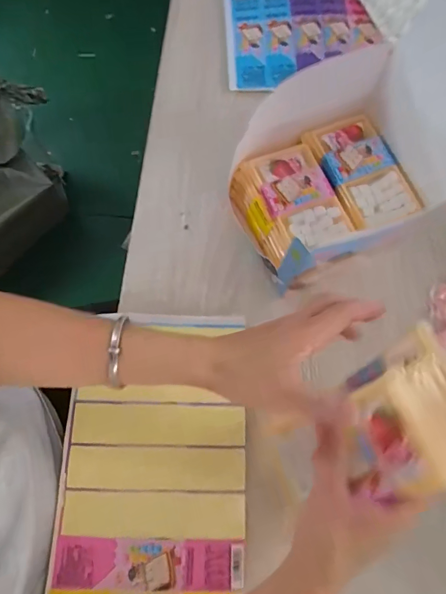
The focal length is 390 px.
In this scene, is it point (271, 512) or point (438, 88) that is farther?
point (438, 88)

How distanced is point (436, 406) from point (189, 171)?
379 mm

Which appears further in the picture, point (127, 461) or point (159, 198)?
point (159, 198)

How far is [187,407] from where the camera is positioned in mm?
386

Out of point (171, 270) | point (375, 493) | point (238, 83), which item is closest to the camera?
point (375, 493)

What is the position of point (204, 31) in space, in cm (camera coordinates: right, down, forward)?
(-2.6, -37.1, 54.0)

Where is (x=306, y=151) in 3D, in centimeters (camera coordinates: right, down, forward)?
(8.9, -15.5, 41.2)

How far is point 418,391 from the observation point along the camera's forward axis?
0.851 feet

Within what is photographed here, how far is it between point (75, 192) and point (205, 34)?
31.39 inches

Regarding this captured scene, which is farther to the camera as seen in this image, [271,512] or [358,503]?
[271,512]

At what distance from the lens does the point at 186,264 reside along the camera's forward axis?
1.441 feet

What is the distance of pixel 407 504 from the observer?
25.9cm

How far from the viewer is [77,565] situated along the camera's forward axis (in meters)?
0.349

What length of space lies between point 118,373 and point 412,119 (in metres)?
0.446

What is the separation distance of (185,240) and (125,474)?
10.00 inches

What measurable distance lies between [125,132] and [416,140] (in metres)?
1.167

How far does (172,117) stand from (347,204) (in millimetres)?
277

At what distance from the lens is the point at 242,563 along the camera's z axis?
34.6cm

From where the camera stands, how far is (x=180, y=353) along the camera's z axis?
11.40 inches

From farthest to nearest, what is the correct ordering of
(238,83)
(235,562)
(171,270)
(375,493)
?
(238,83), (171,270), (235,562), (375,493)

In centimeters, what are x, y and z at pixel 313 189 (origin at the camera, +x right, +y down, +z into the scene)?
(9.3, -11.1, 39.8)

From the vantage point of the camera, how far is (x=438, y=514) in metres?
0.380

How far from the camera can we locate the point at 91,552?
351 millimetres
